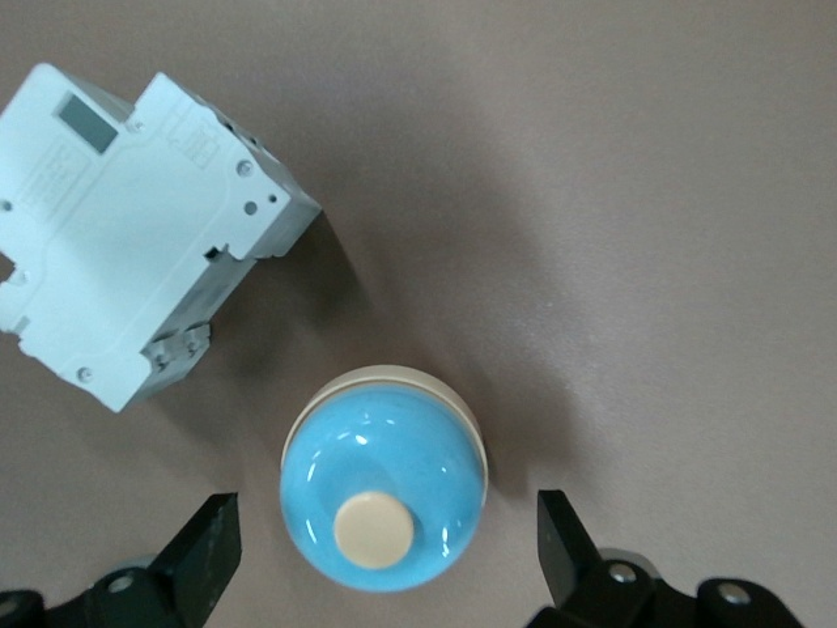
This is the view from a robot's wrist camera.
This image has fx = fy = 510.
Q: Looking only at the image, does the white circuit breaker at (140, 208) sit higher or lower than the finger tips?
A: Higher.
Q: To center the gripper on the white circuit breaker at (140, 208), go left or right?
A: Left.
